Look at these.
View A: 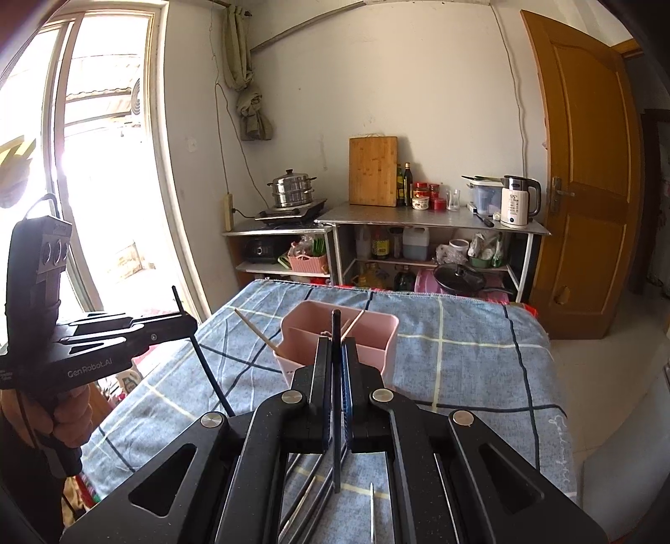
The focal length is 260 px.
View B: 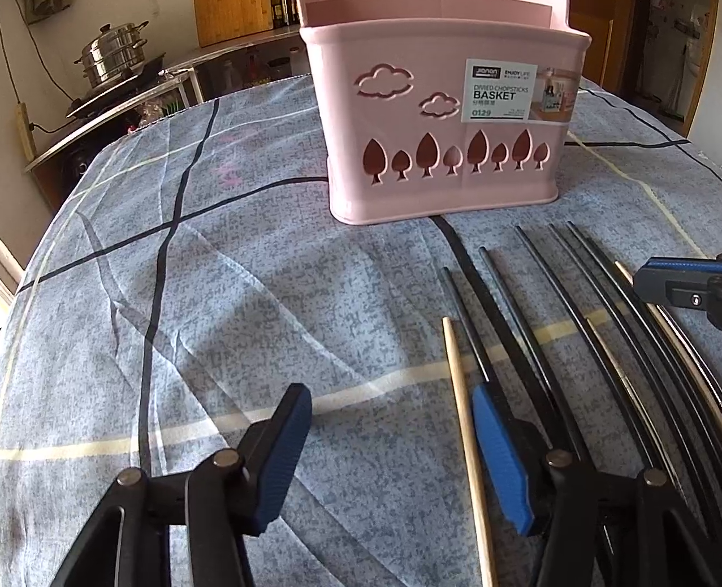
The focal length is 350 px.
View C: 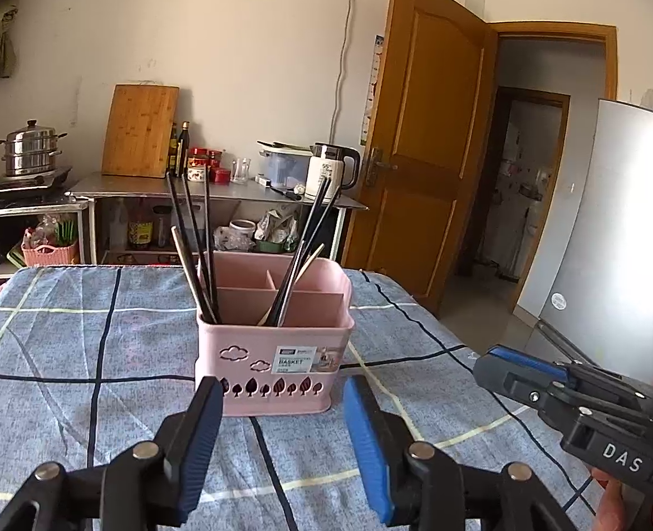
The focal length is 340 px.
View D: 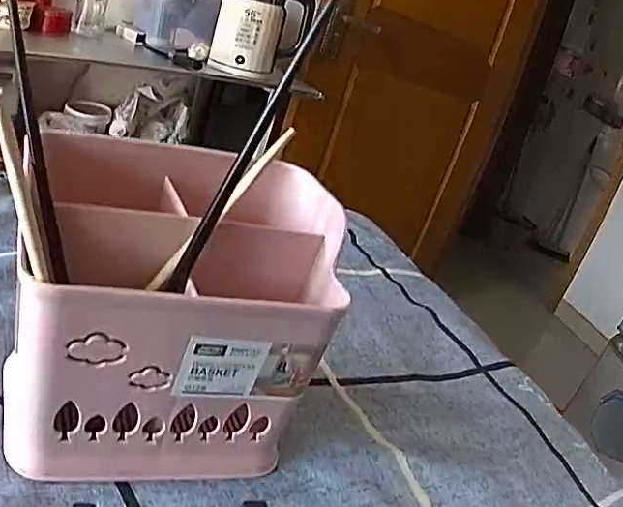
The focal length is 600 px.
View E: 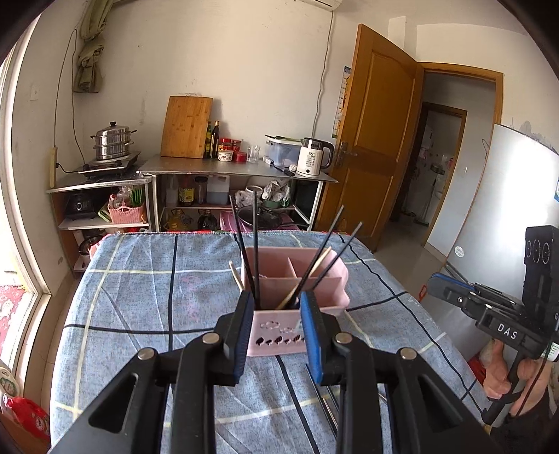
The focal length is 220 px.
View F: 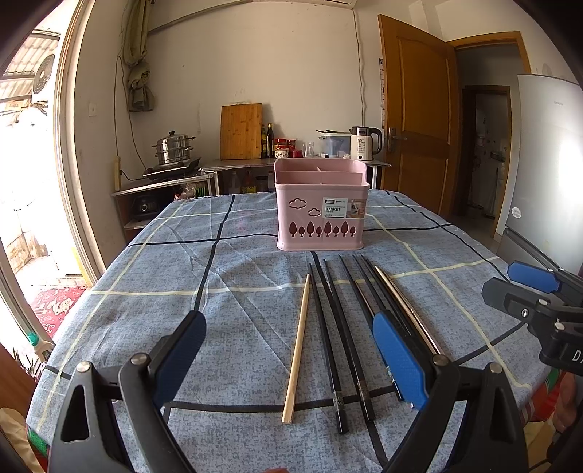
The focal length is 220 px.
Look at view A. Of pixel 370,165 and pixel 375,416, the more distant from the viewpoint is pixel 370,165.
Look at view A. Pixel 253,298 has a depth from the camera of 67 centimetres.
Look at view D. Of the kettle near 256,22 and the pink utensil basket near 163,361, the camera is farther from the kettle.
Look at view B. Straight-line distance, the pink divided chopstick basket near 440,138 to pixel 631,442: 16 centimetres.
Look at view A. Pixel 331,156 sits 155 centimetres from the camera.
